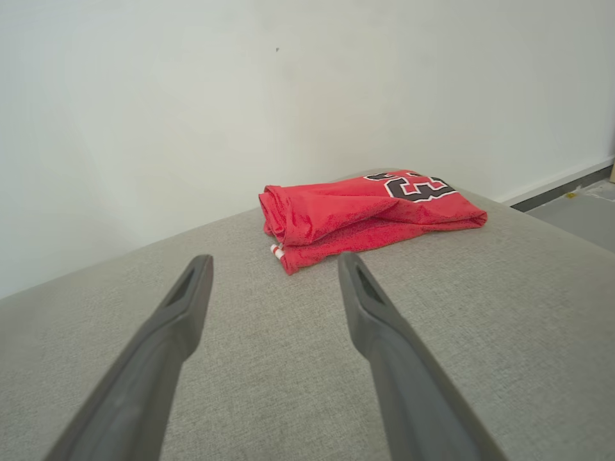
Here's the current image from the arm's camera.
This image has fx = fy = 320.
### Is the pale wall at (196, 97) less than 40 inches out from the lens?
Yes

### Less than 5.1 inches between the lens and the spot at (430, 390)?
Yes

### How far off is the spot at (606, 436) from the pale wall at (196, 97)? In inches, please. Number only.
24.1

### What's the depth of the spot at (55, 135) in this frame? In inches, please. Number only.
19.3

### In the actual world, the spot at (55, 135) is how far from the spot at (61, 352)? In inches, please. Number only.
16.0

